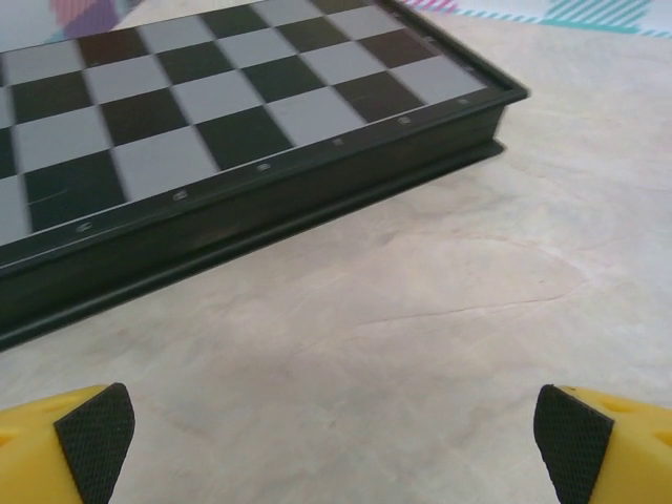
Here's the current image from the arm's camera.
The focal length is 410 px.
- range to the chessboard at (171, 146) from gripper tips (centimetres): 15.7
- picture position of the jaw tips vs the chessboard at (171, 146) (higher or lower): lower
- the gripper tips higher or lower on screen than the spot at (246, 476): higher
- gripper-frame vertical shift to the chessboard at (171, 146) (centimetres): 3.2 up
